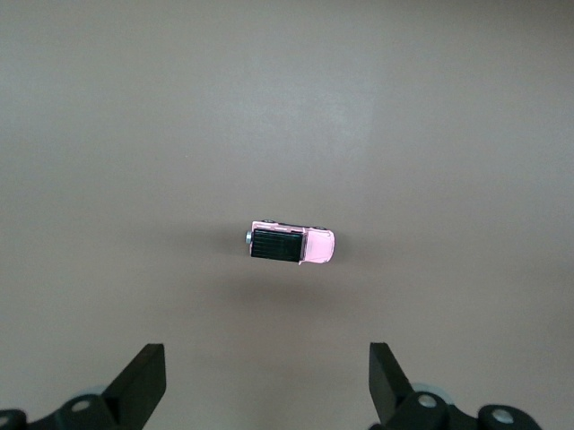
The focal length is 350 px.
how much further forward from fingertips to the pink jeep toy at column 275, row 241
The pink jeep toy at column 275, row 241 is 32.7 cm ahead.
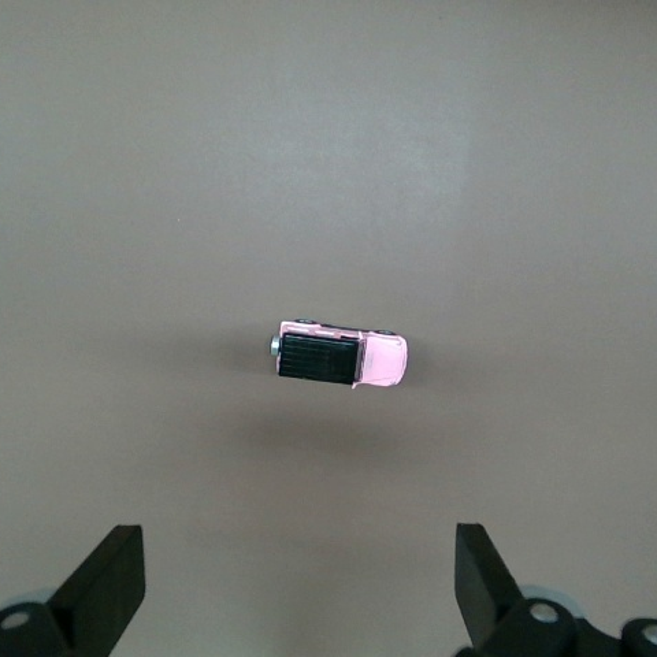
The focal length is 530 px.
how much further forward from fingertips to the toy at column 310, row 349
The toy at column 310, row 349 is 32.0 cm ahead.
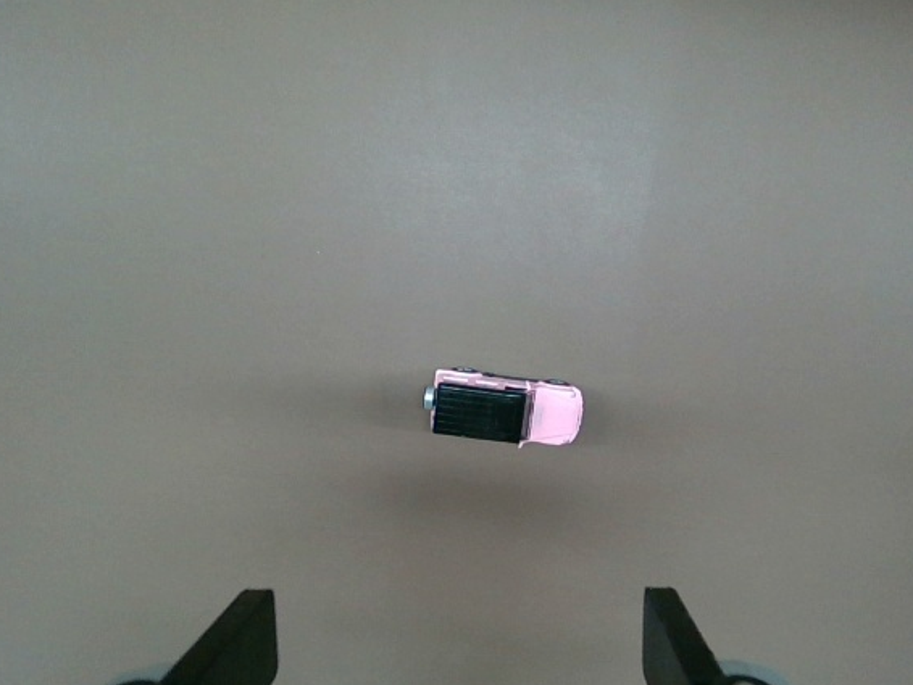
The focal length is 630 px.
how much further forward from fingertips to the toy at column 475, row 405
The toy at column 475, row 405 is 32.6 cm ahead.
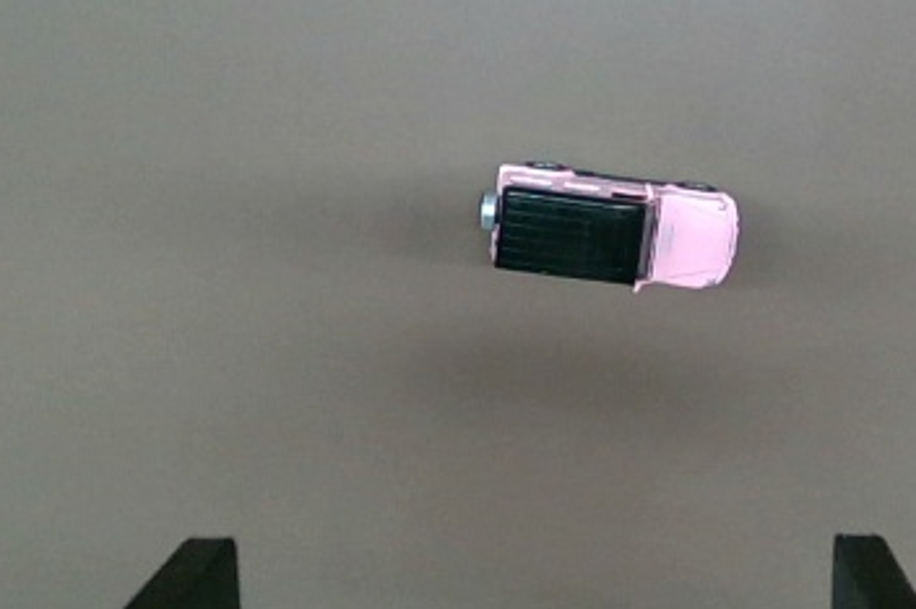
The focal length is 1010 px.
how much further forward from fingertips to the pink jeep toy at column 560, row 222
The pink jeep toy at column 560, row 222 is 32.4 cm ahead.
